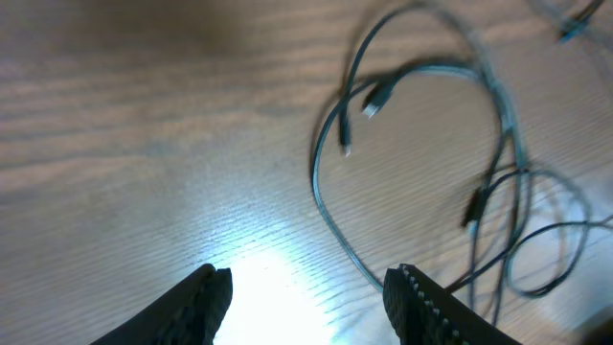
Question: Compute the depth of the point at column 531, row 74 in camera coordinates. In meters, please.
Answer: 0.309

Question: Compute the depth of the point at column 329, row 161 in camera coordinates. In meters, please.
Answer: 0.249

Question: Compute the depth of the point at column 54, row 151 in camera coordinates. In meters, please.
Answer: 0.190

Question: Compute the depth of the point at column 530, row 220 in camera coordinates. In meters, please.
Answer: 0.330

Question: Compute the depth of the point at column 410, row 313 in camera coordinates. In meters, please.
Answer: 0.082

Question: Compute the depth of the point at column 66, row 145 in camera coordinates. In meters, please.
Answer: 0.191

